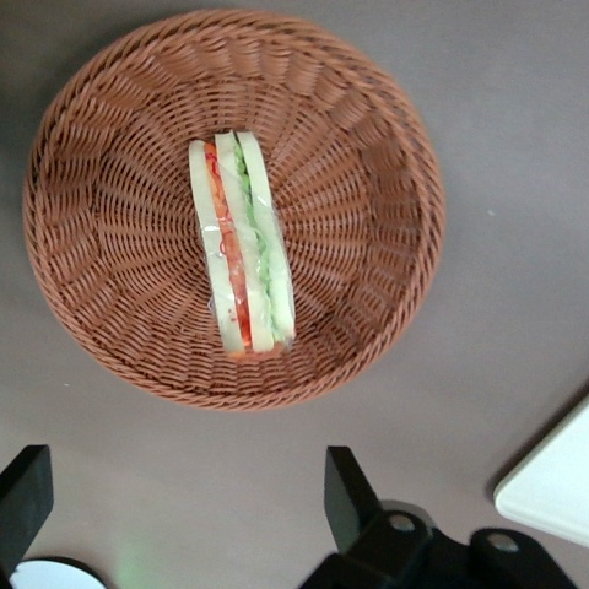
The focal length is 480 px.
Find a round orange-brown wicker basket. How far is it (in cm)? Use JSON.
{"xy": [115, 221], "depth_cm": 37.8}
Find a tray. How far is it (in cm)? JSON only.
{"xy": [568, 490], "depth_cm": 49.2}
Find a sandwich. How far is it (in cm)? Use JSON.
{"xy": [241, 244], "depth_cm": 29.9}
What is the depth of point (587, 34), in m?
0.307
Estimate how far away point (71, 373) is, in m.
0.466
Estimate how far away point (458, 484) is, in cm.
50.4
